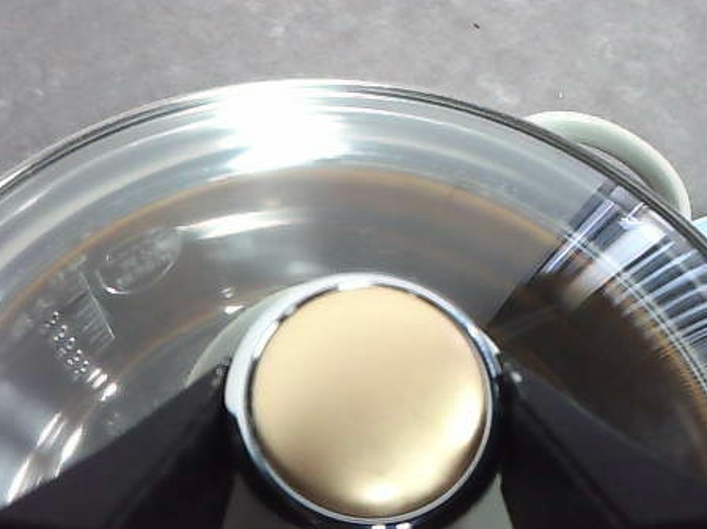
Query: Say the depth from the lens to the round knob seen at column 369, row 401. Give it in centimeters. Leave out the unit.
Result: 10.5
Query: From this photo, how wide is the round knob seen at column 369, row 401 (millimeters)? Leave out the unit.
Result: 35
